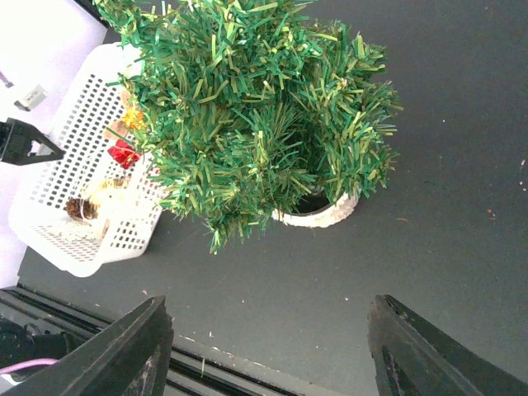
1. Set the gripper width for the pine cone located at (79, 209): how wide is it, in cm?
3.8 cm
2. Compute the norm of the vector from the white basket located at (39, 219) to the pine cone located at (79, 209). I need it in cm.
7.2 cm
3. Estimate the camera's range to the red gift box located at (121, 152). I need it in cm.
57.8 cm
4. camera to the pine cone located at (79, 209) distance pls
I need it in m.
0.586 m
